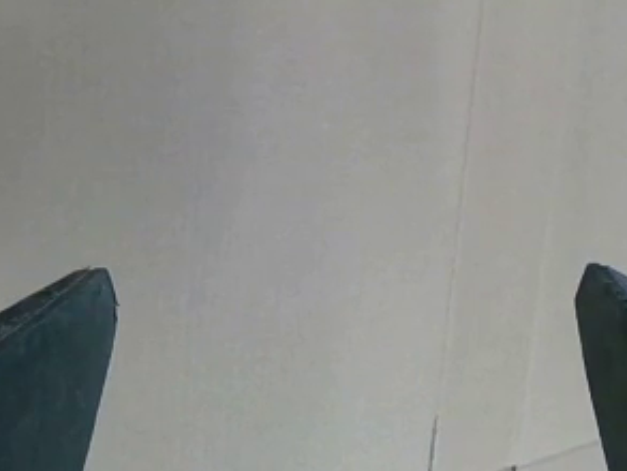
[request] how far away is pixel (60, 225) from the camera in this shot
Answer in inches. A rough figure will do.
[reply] It's about 9 in away.
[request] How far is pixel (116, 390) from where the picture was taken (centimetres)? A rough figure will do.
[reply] I'd say 25 cm.
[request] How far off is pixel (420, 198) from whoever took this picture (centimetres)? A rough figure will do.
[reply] About 30 cm from the camera.
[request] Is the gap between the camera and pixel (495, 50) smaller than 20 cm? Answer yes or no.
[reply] no
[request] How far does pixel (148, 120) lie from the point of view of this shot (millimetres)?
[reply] Close to 236 mm.
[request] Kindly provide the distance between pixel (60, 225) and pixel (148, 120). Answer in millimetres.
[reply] It comes to 38 mm.
